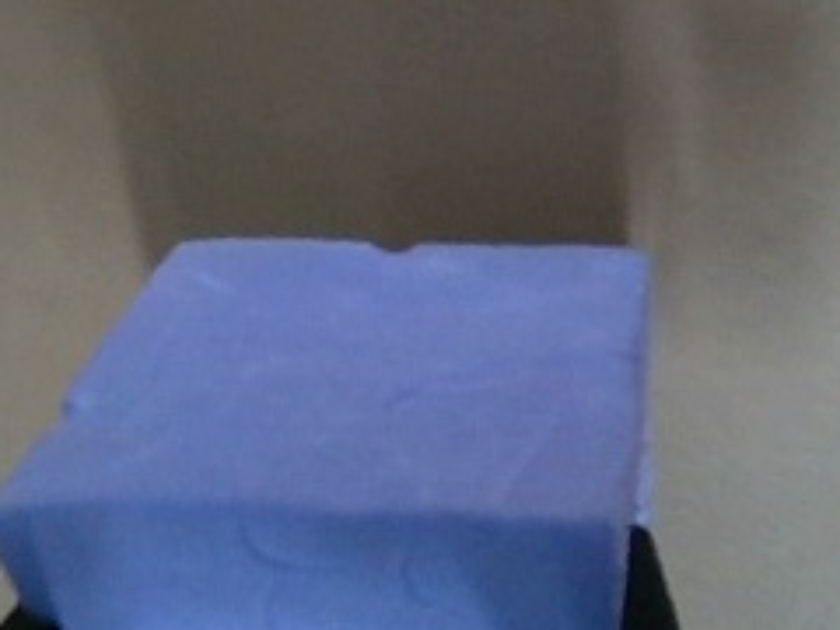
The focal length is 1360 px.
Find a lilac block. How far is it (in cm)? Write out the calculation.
Position in the image: (316, 519)
Opposite edges: (19, 595), (621, 595)
Apparent size = 621 − 19 = 602 px
Physical size ≈ 5.6 cm
Depth = focal length × physical size ÷ apparent size = 1360 × 5.6 ÷ 602 = 12.7 cm
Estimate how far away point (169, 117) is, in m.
0.192
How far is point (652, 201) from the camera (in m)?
0.178
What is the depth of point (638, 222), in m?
0.179
